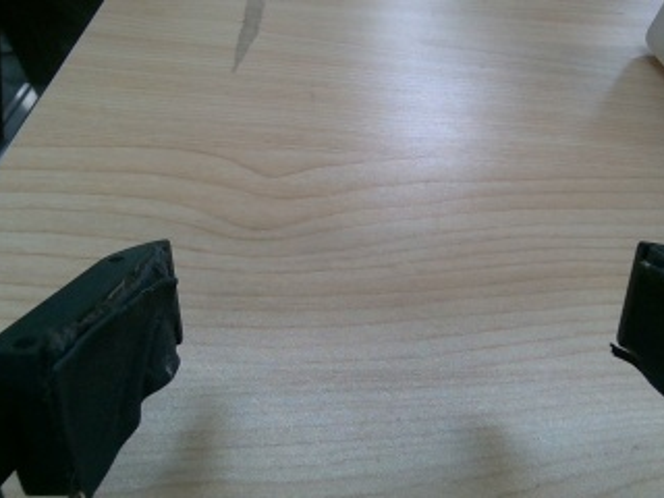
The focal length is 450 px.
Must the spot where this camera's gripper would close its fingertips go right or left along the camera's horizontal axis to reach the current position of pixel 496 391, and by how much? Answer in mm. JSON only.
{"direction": "right", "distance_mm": 29}

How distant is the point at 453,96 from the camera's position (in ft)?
0.68

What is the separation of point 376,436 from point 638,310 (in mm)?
64

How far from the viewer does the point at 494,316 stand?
133 millimetres

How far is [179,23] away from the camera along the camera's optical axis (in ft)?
0.74

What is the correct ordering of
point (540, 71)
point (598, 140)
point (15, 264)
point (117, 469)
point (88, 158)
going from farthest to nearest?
1. point (540, 71)
2. point (598, 140)
3. point (88, 158)
4. point (15, 264)
5. point (117, 469)

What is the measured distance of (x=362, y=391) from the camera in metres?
0.12

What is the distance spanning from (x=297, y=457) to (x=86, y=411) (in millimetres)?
56

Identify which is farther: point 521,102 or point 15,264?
point 521,102

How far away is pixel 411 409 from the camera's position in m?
0.11

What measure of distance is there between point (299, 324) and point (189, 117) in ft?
0.34

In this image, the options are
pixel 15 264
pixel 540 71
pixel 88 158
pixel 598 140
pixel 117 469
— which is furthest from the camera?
pixel 540 71

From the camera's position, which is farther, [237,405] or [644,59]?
[644,59]

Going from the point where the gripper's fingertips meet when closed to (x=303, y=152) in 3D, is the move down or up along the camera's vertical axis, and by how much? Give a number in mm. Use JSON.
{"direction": "up", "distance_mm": 44}

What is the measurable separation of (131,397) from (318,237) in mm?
84

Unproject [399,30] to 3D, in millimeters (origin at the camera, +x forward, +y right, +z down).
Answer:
(241, 37, -118)

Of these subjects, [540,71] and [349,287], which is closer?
[349,287]

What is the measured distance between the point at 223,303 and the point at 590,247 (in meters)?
0.12

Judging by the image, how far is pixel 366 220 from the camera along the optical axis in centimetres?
15.3

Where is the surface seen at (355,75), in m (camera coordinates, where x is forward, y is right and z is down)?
(0.209, 0.011, -0.081)

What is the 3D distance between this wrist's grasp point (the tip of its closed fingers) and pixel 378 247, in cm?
3.4

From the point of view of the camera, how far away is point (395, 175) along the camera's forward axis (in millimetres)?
168

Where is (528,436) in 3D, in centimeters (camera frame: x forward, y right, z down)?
(11.1, 5.0, 4.8)

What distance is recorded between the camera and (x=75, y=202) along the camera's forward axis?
0.15 metres

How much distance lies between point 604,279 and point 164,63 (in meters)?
0.20

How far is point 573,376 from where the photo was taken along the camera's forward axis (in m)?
0.12

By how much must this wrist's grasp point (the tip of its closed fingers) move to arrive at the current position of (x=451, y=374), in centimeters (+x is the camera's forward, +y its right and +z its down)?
(0.7, 1.7, 2.6)
